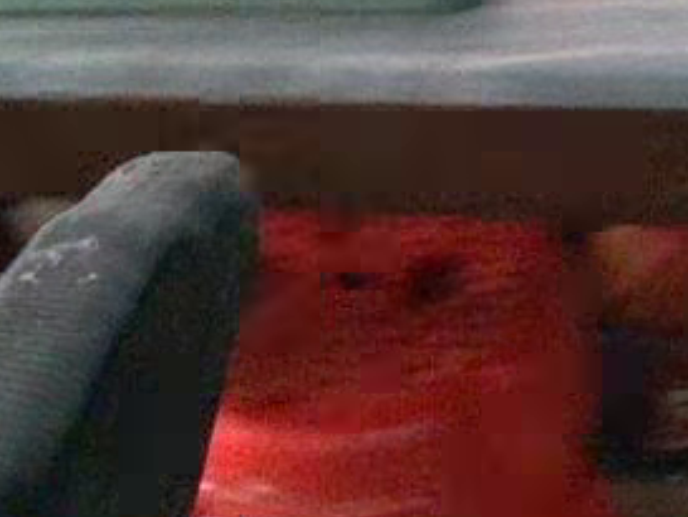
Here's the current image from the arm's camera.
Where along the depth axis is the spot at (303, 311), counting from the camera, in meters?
That's 0.712 m.

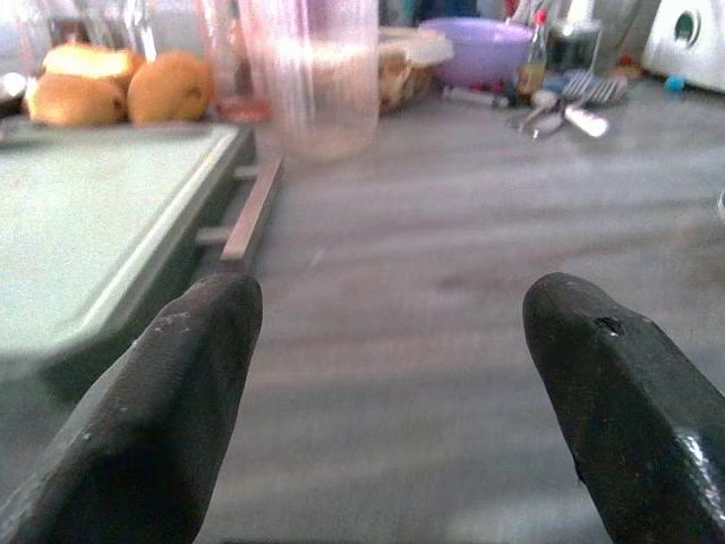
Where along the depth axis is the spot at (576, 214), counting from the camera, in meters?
That's 0.273 m.

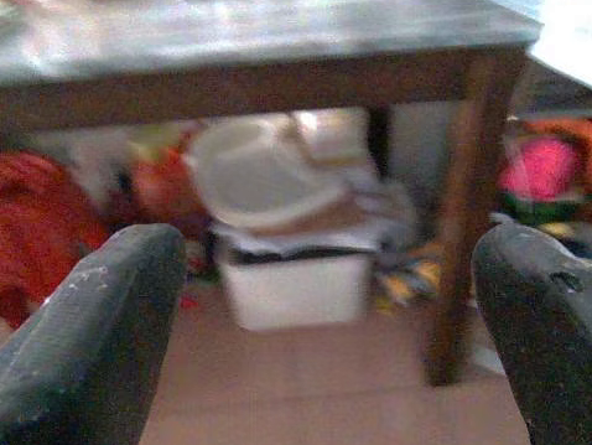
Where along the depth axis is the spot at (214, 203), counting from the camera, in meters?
That's 1.060 m.

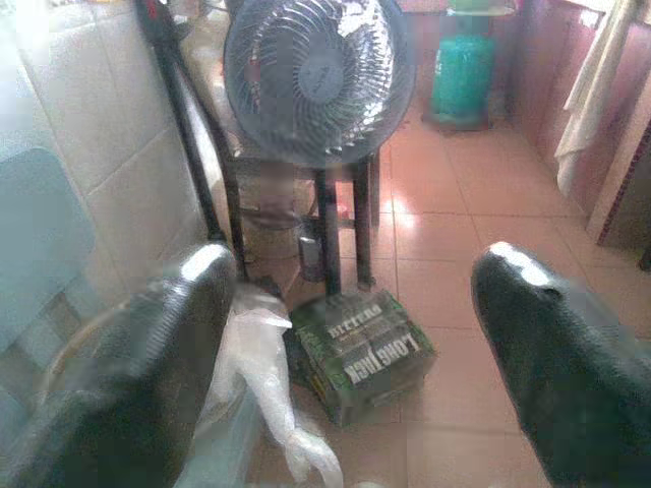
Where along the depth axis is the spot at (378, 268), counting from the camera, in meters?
That's 1.184 m.

